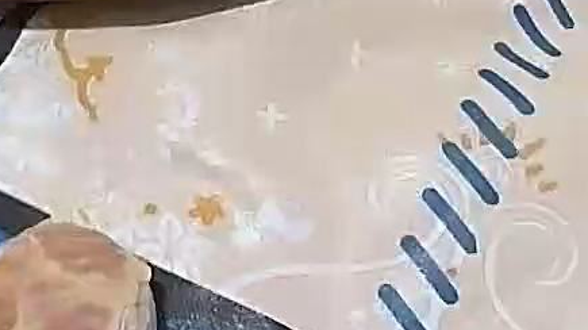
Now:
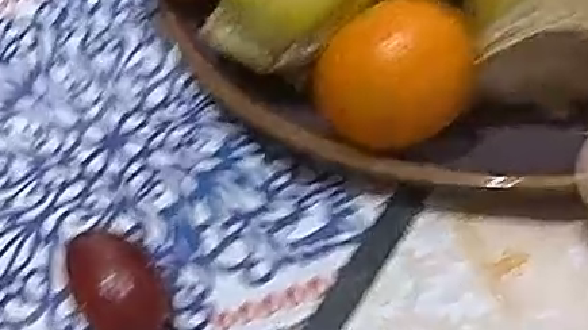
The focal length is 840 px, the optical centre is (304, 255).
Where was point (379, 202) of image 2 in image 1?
out of view
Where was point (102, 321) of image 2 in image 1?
out of view
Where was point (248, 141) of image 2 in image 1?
out of view
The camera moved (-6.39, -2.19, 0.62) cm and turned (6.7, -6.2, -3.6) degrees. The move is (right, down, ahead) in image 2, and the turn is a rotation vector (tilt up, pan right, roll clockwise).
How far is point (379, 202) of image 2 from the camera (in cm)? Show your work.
Same point in image 1: out of view, so can't triangulate
Depth ≈ 17.9 cm
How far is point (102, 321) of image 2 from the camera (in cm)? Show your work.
Same point in image 1: out of view, so can't triangulate
Depth ≈ 16.9 cm
